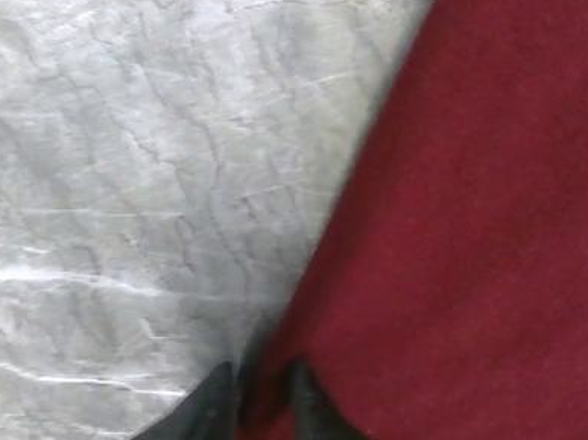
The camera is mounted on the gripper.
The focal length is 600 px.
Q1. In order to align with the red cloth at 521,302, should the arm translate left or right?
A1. Aligning the TCP with the red cloth at 521,302 requires a shift to the right.

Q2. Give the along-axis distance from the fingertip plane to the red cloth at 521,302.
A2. Looking down the gripper's axis, the fingertips are behind the red cloth at 521,302 by 1.1 cm.

